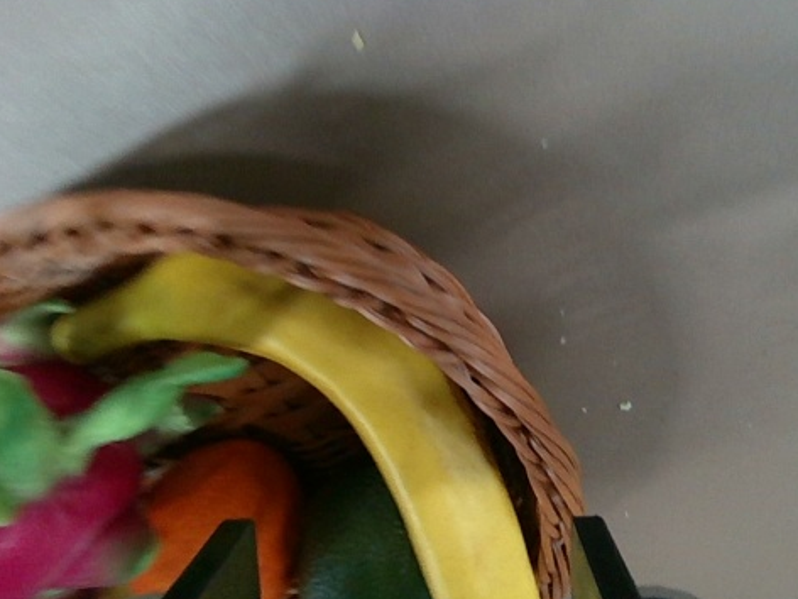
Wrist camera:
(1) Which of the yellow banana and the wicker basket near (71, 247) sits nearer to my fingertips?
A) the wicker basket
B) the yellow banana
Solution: B)
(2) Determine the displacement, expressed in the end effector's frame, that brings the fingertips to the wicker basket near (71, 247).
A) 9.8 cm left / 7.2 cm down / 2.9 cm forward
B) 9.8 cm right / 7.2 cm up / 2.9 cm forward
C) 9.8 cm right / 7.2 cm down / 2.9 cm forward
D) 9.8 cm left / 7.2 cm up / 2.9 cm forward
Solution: D)
